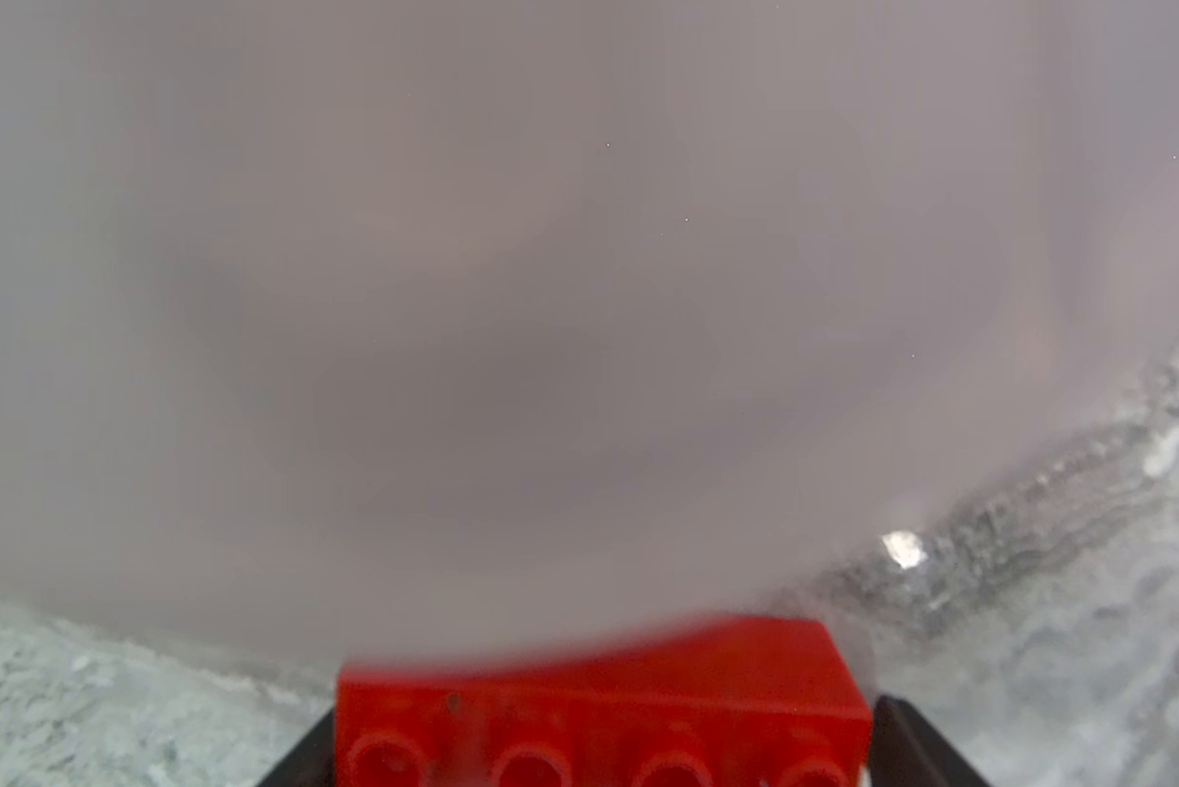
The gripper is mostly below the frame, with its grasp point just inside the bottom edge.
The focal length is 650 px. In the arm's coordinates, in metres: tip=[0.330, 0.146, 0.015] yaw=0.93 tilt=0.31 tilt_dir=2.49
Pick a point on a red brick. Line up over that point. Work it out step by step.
Red brick: pixel (593, 765)
Spot straight below the gripper: (618, 740)
Offset right in the image ≈ -0.004 m
Offset up in the image ≈ 0.010 m, ignoring height (the point only appears below the landing spot because of the viewpoint)
Image right, in the arm's axes = (cos(yaw), sin(yaw)) = (cos(0.93), sin(0.93)) = (0.598, 0.802)
Image up, in the arm's axes = (-sin(yaw), cos(yaw)) = (-0.802, 0.598)
Move = offset right × image right + offset up × image up = -0.004 × (0.598, 0.802) + 0.010 × (-0.802, 0.598) = (-0.010, 0.003) m
Target = tip + move = (0.330, 0.146) + (-0.010, 0.003) = (0.320, 0.149) m
Length of the move = √((-0.010)² + 0.003²) = 0.010 m
Lined up before the move (within 0.02 m)? 0.010 < 0.02, so yes
